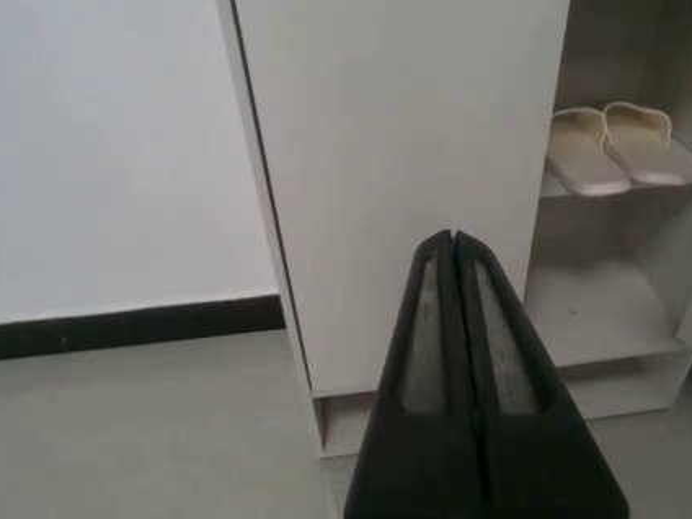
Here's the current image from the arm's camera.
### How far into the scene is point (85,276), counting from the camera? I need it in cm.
86.7 cm

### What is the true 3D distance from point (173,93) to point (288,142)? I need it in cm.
33.9 cm

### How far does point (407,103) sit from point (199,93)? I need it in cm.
37.4 cm

